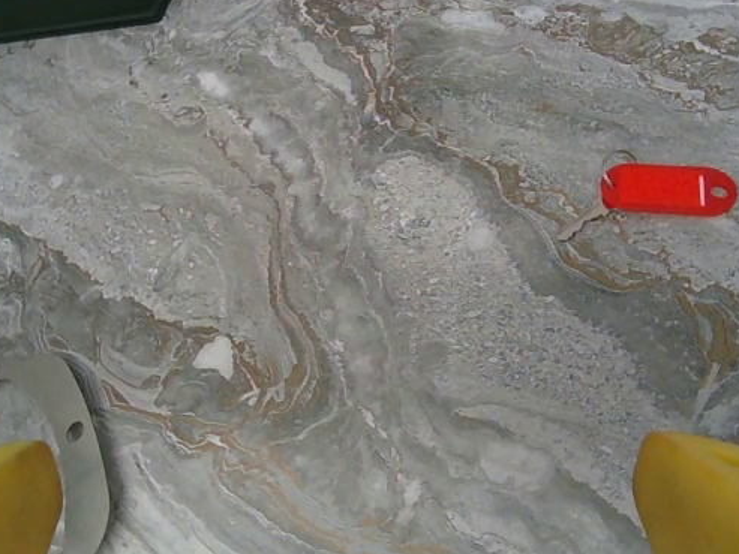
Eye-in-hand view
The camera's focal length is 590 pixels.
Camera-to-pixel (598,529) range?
19.5 cm
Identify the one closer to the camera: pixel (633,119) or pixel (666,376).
pixel (666,376)
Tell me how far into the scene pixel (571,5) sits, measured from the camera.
29.8 cm
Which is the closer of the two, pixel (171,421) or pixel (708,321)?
pixel (708,321)
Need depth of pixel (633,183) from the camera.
23.7 cm
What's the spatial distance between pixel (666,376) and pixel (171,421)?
19.6 cm
